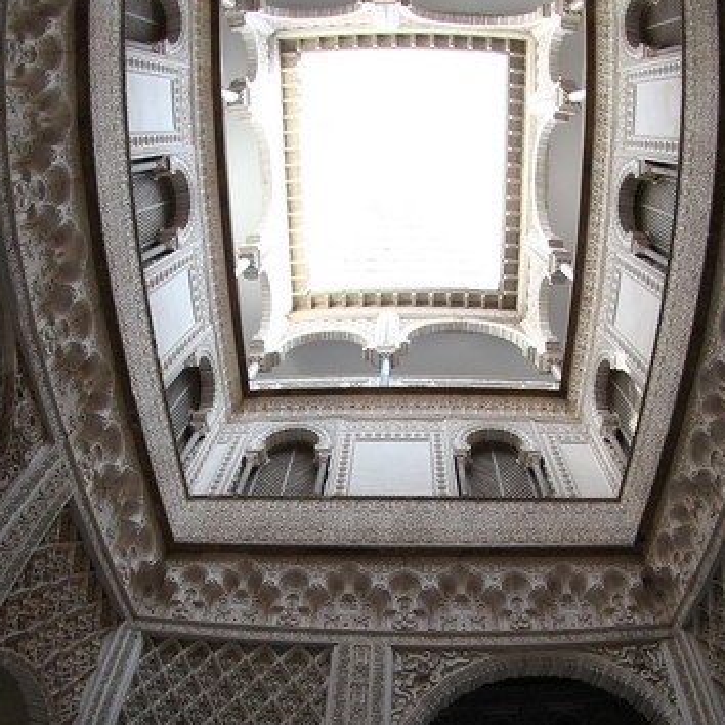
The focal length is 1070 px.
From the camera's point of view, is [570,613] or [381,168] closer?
[570,613]

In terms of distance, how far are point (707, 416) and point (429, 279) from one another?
15.0ft

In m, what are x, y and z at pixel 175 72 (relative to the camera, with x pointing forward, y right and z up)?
(7.48, -1.24, 1.90)

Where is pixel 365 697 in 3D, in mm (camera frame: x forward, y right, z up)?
(5613, 15, -1817)

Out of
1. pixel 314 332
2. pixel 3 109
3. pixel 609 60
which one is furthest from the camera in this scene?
pixel 314 332

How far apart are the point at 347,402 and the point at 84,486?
308 centimetres

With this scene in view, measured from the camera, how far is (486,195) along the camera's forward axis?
9.91 m

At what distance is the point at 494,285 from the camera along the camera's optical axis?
969cm

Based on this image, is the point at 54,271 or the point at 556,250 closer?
the point at 54,271

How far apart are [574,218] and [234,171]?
2.83m

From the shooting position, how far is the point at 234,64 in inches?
336

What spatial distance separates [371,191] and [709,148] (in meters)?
5.04

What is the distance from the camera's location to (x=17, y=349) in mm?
5273

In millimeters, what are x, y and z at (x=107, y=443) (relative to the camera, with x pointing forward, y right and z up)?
(5743, -1364, -441)

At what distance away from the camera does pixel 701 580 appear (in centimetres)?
555

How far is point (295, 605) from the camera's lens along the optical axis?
5.98m

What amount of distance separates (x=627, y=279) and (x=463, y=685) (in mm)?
3028

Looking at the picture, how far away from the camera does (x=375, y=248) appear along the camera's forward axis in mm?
10059

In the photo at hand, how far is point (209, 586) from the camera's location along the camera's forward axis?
6010 millimetres

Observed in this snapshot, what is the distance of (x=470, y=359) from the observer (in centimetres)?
923

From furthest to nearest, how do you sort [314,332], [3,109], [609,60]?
[314,332] > [609,60] > [3,109]

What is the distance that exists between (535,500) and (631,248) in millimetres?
1910

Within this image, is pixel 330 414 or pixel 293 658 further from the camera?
pixel 330 414
